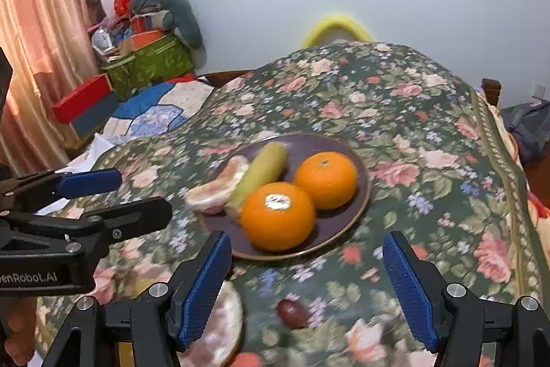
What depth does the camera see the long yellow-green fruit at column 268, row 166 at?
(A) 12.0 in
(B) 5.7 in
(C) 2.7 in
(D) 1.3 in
(A)
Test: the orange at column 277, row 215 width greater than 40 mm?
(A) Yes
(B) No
(A)
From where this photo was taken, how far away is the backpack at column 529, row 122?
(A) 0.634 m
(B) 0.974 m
(B)
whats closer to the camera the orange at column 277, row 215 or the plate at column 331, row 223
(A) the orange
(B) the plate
(A)
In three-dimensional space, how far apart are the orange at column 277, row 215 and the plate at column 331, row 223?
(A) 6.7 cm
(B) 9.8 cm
(A)
